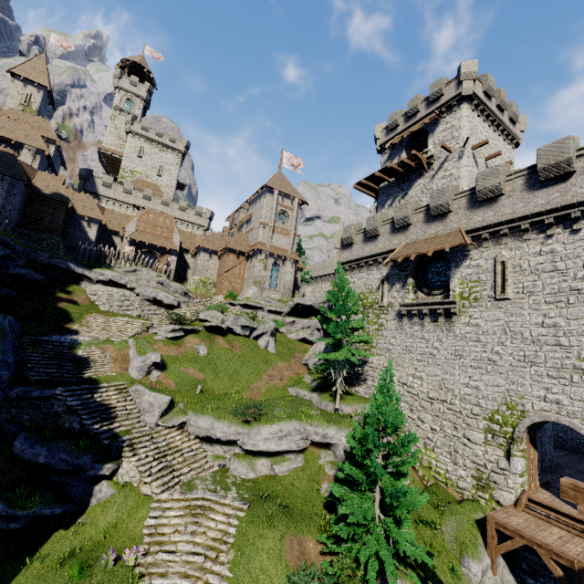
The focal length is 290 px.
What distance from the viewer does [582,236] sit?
13758 mm

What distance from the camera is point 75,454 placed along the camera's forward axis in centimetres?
1357

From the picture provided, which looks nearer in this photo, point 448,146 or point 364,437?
point 364,437

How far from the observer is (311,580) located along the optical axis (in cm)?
1036

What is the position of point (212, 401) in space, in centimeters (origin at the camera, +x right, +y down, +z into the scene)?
(-553, 756, 2023)

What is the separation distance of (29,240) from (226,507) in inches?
1214

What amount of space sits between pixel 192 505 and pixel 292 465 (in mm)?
5210

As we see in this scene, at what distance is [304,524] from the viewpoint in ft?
41.6

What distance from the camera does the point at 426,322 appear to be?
19703 millimetres

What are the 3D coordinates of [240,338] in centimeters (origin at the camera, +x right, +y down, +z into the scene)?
(-500, 447, 2830)

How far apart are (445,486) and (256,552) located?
422 inches

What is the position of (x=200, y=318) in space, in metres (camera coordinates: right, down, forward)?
(-8.46, 2.48, 26.95)

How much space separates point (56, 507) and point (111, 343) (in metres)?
11.0

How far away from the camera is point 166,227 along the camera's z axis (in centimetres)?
3853

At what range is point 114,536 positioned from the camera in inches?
483

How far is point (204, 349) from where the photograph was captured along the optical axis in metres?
24.6

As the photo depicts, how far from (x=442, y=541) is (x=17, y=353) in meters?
24.3

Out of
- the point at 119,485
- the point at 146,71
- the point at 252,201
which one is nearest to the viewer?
the point at 119,485

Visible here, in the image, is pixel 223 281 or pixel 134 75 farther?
pixel 134 75

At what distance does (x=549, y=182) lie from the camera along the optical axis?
1493 cm

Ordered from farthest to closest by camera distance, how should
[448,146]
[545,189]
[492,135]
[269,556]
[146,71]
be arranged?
[146,71], [492,135], [448,146], [545,189], [269,556]

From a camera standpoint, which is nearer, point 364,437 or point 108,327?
point 364,437

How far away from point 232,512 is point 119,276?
23316 mm
